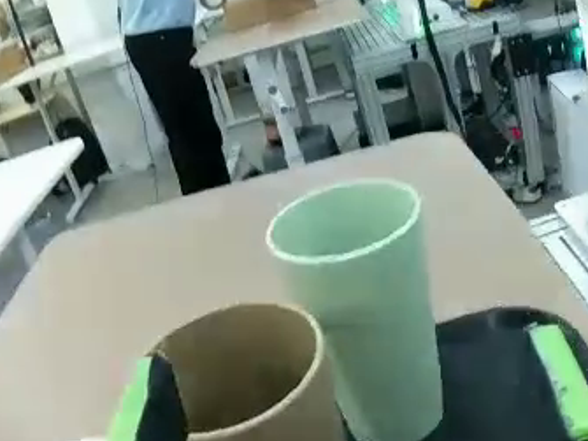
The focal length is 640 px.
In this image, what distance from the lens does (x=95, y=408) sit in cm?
50.9

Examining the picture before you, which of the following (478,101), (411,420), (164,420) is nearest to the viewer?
(164,420)

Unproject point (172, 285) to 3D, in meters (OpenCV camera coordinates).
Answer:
(-0.128, 0.070, 0.666)

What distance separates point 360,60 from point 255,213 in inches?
56.07

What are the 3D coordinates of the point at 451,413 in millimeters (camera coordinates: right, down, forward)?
(105, 131, 405)

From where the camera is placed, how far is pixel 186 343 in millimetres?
297

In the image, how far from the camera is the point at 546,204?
2.206 meters

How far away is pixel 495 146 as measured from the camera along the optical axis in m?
2.431

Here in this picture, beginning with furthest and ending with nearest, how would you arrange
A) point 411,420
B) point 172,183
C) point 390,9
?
point 172,183
point 390,9
point 411,420

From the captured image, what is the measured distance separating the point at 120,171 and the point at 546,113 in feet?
8.921

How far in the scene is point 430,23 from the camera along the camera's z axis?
2.058 m

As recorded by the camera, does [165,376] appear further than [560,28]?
No

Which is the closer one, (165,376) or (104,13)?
(165,376)

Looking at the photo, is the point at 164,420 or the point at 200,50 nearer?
the point at 164,420

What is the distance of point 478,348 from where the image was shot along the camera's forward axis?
1.475ft

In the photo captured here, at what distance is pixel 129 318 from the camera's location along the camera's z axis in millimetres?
627

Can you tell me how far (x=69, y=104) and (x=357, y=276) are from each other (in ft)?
12.933

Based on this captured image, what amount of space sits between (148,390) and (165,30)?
228.0 cm

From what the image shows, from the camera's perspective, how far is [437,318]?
498mm

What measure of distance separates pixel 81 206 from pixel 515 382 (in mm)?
3525

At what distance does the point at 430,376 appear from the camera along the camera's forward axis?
0.381 metres

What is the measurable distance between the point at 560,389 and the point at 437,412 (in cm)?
31.0

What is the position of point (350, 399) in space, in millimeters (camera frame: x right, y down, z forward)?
(34, 111, 383)
